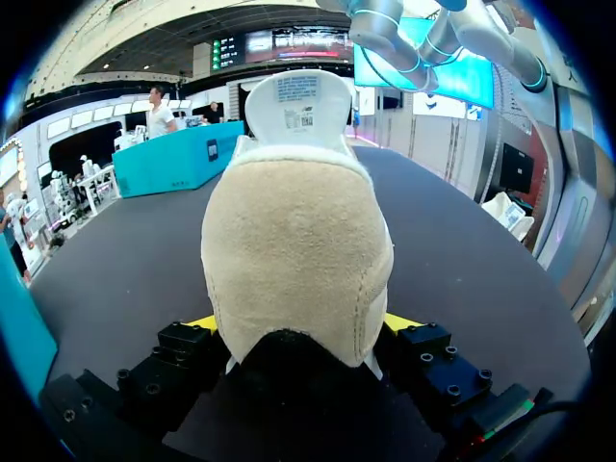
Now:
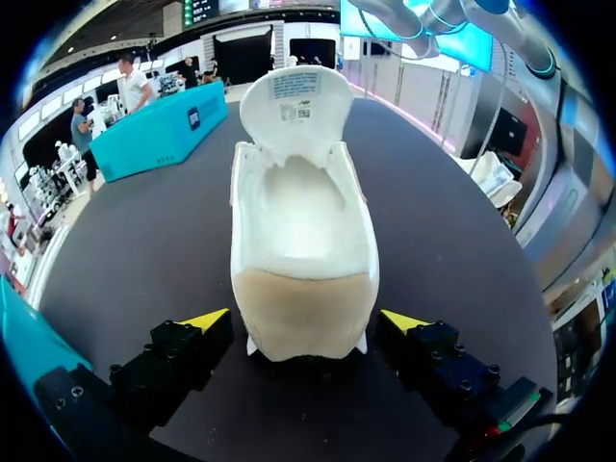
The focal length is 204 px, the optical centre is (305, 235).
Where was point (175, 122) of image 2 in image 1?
[193, 149]
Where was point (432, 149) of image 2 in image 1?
[444, 186]
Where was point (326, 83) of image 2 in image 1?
[326, 85]
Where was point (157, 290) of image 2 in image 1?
[143, 292]
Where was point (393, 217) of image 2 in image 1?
[406, 242]
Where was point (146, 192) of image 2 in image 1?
[157, 210]
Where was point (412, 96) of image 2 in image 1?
[424, 149]
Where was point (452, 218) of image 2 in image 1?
[469, 244]
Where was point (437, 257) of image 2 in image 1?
[457, 279]
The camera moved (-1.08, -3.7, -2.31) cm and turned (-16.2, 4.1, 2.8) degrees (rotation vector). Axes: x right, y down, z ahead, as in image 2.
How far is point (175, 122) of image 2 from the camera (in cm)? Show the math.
In image 1: (193, 149)
Lens distortion: too large to triangulate
Depth ≈ 30.5 cm
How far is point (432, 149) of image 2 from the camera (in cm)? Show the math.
In image 1: (444, 186)
Lens distortion: too large to triangulate
Depth ≈ 41.6 cm
